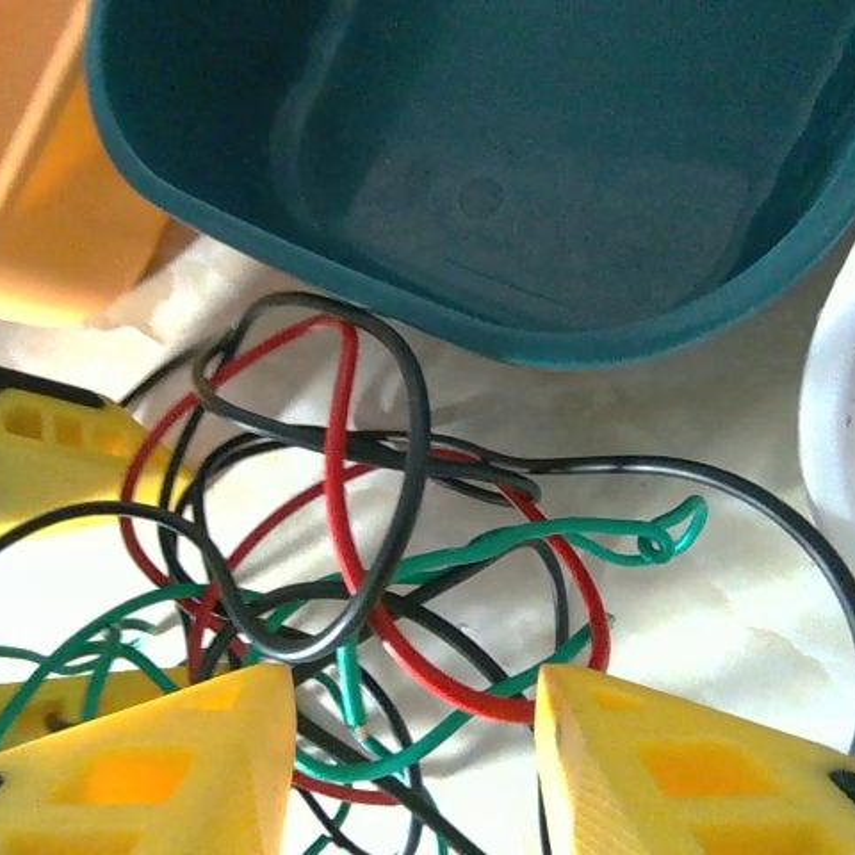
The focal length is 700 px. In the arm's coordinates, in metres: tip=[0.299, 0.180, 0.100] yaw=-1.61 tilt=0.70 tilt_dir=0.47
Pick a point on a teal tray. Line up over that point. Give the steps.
Teal tray: at (547, 182)
Spot straight below the gripper: (547, 625)
Offset right in the image ≈ 0.005 m
Offset up in the image ≈ 0.112 m
Image right, in the arm's axes = (cos(yaw), sin(yaw)) = (cos(-1.61), sin(-1.61)) = (-0.039, -0.999)
Image up, in the arm's axes = (-sin(yaw), cos(yaw)) = (0.999, -0.039)
Move = offset right × image right + offset up × image up = 0.005 × (-0.039, -0.999) + 0.112 × (0.999, -0.039) = (0.112, -0.009) m
New position = tip + move = (0.299, 0.180) + (0.112, -0.009) = (0.411, 0.171) m
Distance to move = √(0.112² + (-0.009)²) = 0.112 m
Lined up before the move (within 0.02 m)? 0.112 ≥ 0.02, so no
